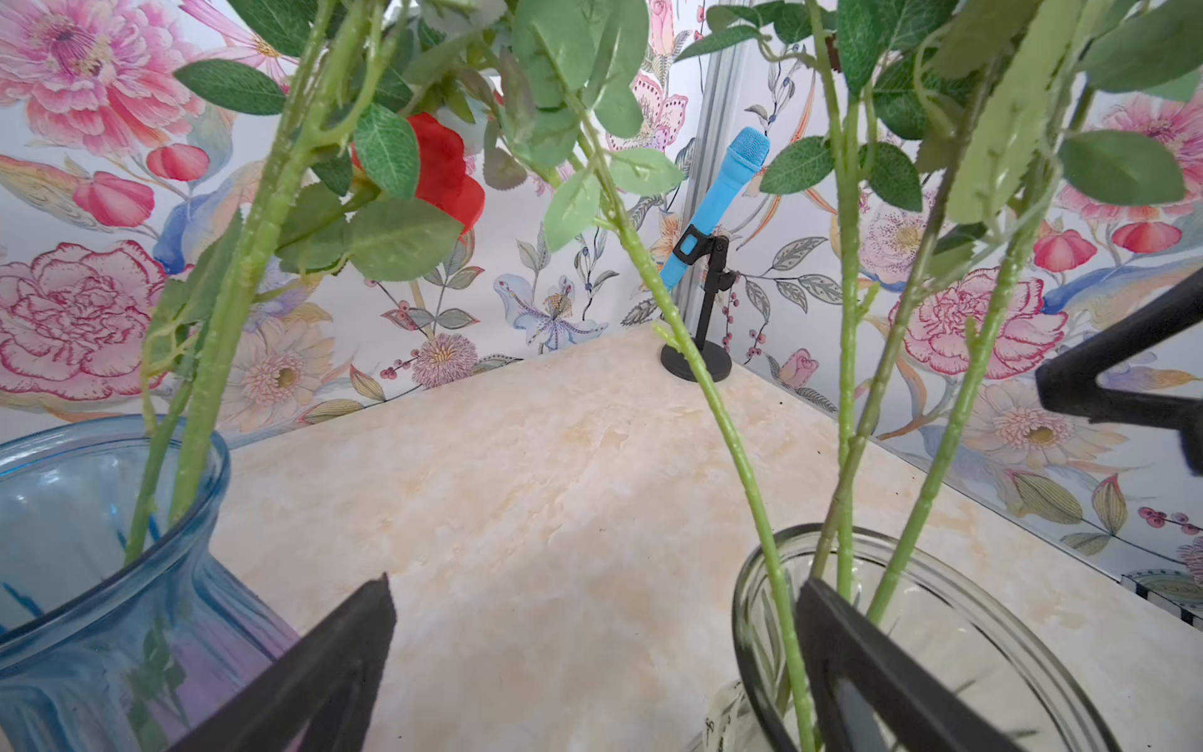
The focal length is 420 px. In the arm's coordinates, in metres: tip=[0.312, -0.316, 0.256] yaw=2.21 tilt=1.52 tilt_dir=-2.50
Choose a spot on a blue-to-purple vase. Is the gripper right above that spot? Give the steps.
Blue-to-purple vase: at (131, 646)
Where the gripper would land: below the image
Offset right in the image ~ -0.155 m
Offset up in the image ~ 0.023 m
Image right, in the arm's axes = (cos(yaw), sin(yaw)) = (cos(2.21), sin(2.21)) = (-0.597, 0.803)
Image up, in the arm's axes = (-sin(yaw), cos(yaw)) = (-0.803, -0.597)
Move = offset right * image right + offset up * image up = -0.155 * (-0.597, 0.803) + 0.023 * (-0.803, -0.597) = (0.074, -0.138) m
Goal = tip + move = (0.312, -0.316) + (0.074, -0.138) = (0.386, -0.454) m
Length of the move = sqrt(0.074**2 + (-0.138)**2) = 0.157 m
Lined up (within 0.02 m)? 0.157 >= 0.02, so no
